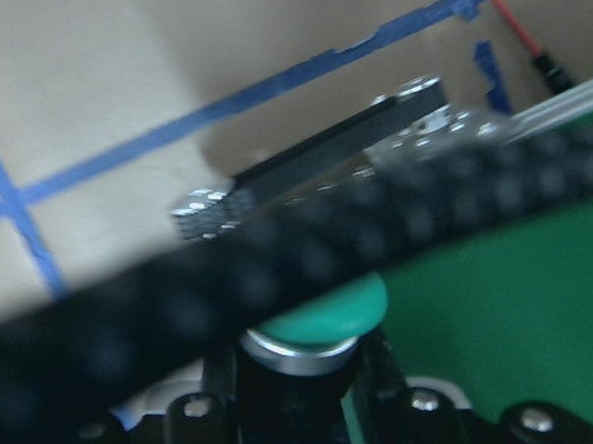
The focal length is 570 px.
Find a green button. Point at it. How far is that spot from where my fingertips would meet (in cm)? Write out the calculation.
Where the fingertips would meet: pixel (291, 355), depth: about 16.0 cm
Green button: pixel (349, 311), depth: about 12.7 cm
Forward = object depth - fingertip depth = 12.7 - 16.0 = -3.3 cm
Right of the fingertips: about 1.0 cm
Down from the fingertips: about -2.2 cm
Straight-line distance = sqrt(forward^2 + right^2 + down^2) = sqrt((-3.3)^2 + 1.0^2 + (-2.2)^2) = 4.1 cm
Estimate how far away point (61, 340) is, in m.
0.097
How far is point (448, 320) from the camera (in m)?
0.198
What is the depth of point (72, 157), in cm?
26.5
